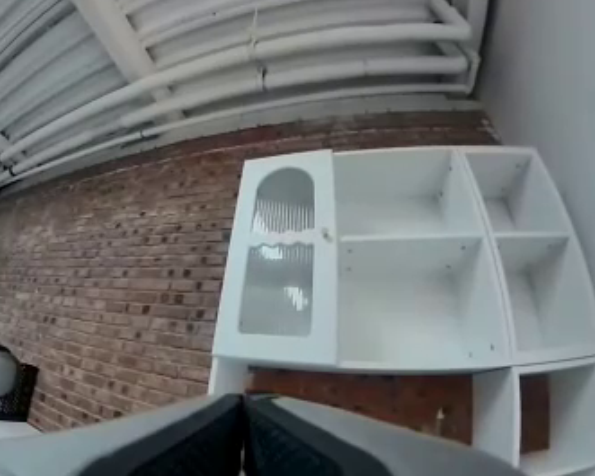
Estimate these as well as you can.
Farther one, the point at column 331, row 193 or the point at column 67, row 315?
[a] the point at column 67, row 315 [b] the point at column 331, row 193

a

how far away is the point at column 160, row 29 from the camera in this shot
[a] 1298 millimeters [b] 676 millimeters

a

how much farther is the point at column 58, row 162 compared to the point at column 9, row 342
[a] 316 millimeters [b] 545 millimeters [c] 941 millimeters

b

